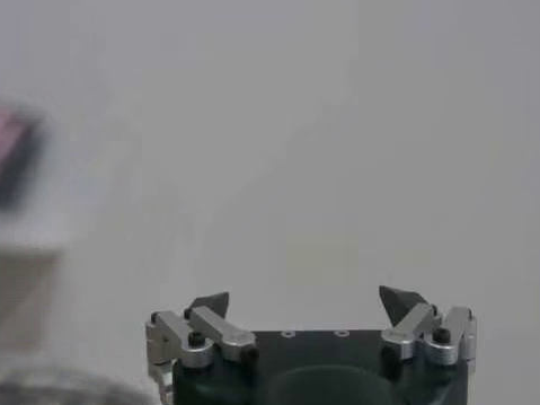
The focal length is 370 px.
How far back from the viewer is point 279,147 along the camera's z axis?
1.972 ft

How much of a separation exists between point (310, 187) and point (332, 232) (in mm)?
78

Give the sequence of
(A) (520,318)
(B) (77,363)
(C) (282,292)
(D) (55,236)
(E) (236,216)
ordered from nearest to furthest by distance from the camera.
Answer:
1. (A) (520,318)
2. (C) (282,292)
3. (E) (236,216)
4. (B) (77,363)
5. (D) (55,236)

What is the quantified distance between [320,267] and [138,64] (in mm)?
637

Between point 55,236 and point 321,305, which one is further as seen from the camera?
point 55,236

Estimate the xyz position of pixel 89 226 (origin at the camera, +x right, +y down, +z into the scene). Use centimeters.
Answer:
(-38.3, 5.1, 80.7)

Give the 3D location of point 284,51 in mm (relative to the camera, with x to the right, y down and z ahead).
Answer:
(26, -260, 646)

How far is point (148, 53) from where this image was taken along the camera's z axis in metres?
0.84

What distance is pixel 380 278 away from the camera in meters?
0.47

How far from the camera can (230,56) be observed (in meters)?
0.71

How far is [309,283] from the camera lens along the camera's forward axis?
51.6 centimetres

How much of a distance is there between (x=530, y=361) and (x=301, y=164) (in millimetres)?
386

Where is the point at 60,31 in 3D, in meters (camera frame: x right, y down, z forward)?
(-0.529, -0.432, 0.969)

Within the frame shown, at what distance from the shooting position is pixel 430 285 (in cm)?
44.4

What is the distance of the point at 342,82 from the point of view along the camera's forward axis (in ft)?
1.87

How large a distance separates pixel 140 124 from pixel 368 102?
1.616 feet

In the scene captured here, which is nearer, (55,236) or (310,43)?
(310,43)

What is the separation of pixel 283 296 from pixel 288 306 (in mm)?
16

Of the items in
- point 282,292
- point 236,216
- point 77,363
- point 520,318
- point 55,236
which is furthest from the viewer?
point 55,236

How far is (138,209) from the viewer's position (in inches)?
29.13

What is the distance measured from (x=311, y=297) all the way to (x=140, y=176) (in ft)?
1.46

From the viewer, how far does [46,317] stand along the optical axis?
814 millimetres
